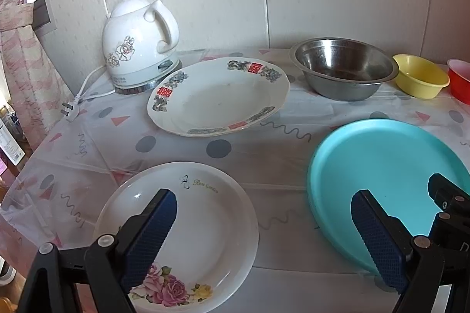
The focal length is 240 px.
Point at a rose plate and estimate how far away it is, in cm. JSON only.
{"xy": [196, 226], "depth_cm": 19.8}
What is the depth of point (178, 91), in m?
0.350
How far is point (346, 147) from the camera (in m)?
0.265
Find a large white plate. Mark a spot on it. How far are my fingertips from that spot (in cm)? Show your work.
Where the fingertips would meet: pixel (263, 186), depth ≈ 13.1 cm
Large white plate: pixel (219, 98), depth ≈ 35.9 cm
Forward = object depth − fingertip depth = 35.9 − 13.1 = 22.8 cm
Right of the fingertips ≈ -6.7 cm
Down from the fingertips ≈ -7.5 cm
Total distance = √(forward² + right² + down²) = √(22.8² + (-6.7)² + (-7.5)²) = 24.9 cm
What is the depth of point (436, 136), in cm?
26.7
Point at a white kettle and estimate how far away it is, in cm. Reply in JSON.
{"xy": [138, 48], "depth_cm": 35.7}
